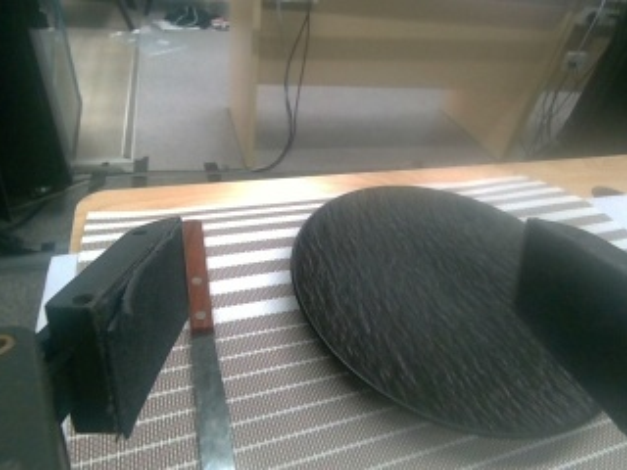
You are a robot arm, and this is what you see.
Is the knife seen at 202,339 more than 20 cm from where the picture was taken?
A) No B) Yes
B) Yes
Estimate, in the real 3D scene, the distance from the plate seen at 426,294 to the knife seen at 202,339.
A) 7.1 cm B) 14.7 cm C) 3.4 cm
B) 14.7 cm
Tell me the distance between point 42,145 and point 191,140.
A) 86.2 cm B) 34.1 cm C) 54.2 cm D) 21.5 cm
C) 54.2 cm
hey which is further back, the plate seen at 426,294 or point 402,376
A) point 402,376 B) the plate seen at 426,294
B) the plate seen at 426,294
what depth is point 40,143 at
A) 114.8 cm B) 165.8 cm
A) 114.8 cm
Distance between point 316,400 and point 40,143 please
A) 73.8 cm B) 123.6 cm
B) 123.6 cm
